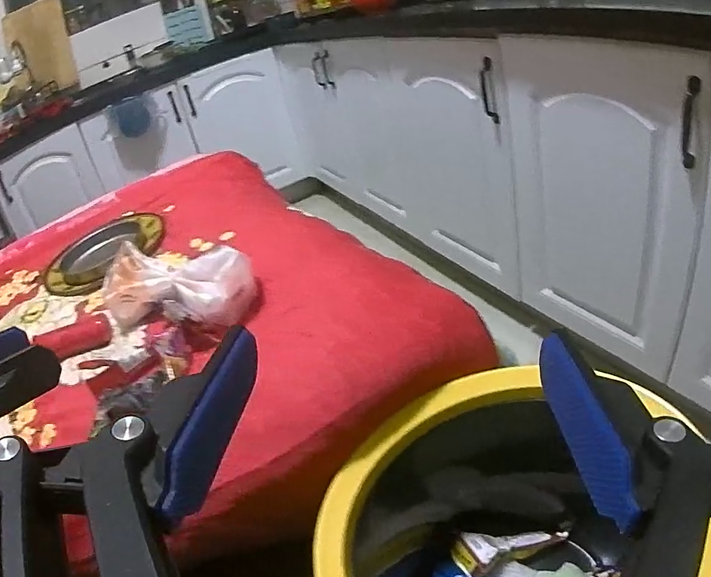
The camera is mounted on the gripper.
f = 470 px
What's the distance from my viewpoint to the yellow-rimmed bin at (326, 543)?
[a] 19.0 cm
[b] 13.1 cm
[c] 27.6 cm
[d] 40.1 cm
c
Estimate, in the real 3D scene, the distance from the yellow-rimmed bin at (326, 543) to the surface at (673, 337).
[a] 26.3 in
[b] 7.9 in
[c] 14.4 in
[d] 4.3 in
a
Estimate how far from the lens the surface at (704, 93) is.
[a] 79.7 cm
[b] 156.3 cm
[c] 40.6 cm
c
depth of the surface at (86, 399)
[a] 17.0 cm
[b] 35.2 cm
b
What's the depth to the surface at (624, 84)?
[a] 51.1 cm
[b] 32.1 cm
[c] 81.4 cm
a
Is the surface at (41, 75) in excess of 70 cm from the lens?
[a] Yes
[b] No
a
